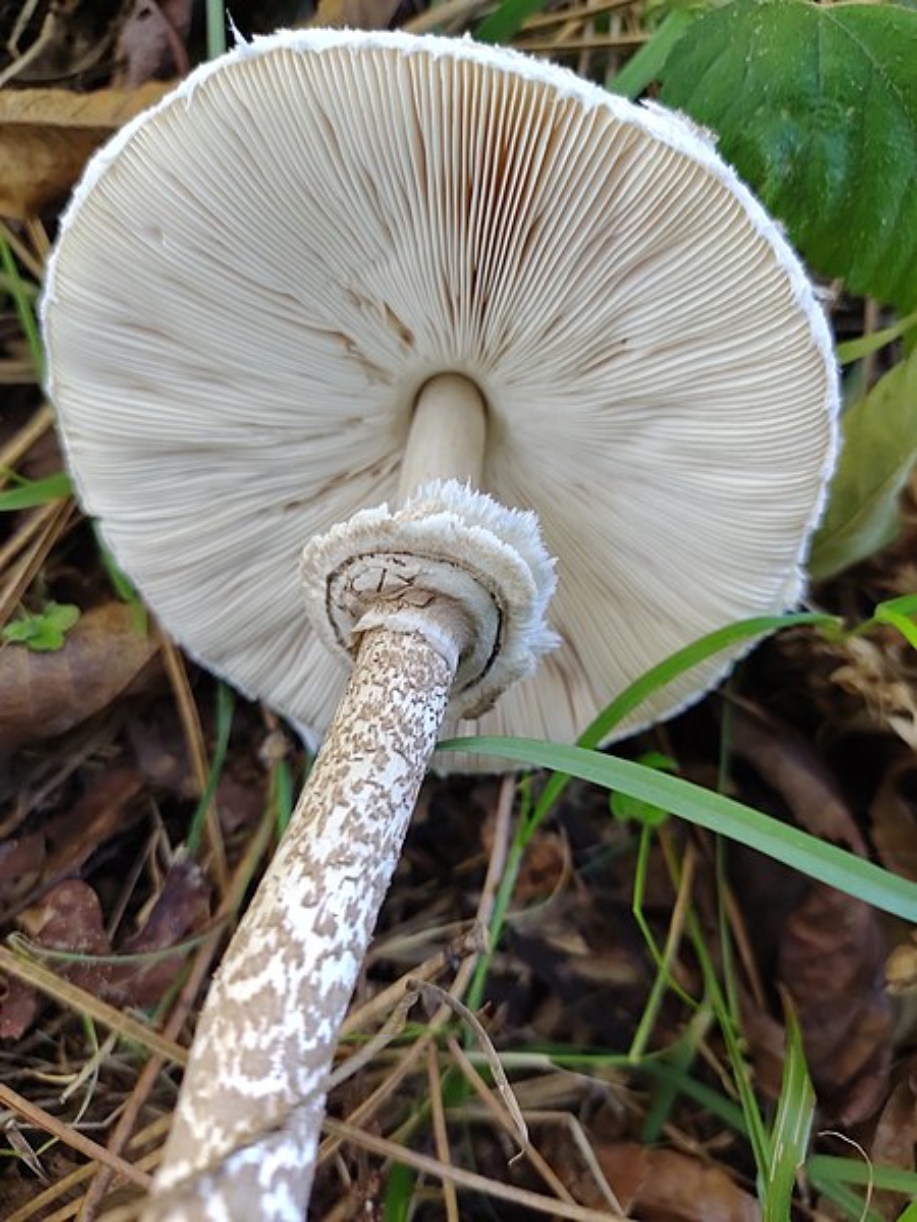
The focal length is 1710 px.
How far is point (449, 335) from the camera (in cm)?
34.1
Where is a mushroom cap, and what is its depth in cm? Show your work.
Pixel: (410, 282)
Endpoints: (56, 257), (832, 453)
Apparent size = sqrt((832 - 56)^2 + (453 - 257)^2) = 800 px
Actual size ≈ 15.5 cm
Depth = focal length * actual size / apparent size = 1710 * 15.5 / 800 = 33.1 cm
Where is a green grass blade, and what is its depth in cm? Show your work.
Pixel: (667, 677)
Endpoints: (528, 827), (834, 616)
Apparent size = sqrt((834 - 528)^2 + (827 - 616)^2) = 372 px
Actual size ≈ 7.6 cm
Depth = focal length * actual size / apparent size = 1710 * 7.6 / 372 = 34.9 cm
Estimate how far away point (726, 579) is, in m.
0.368
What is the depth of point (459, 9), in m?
0.410
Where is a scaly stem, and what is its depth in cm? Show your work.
Pixel: (304, 952)
Endpoints: (198, 1220), (418, 634)
Apparent size = sqrt((418 - 198)^2 + (1220 - 634)^2) = 626 px
Actual size ≈ 10.6 cm
Depth = focal length * actual size / apparent size = 1710 * 10.6 / 626 = 29.0 cm
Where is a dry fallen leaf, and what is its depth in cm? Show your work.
Pixel: (673, 1186)
Endpoints: (600, 1163), (759, 1212)
Apparent size = sqrt((759 - 600)^2 + (1212 - 1163)^2) = 166 px
Actual size ≈ 3.4 cm
Depth = focal length * actual size / apparent size = 1710 * 3.4 / 166 = 35.0 cm
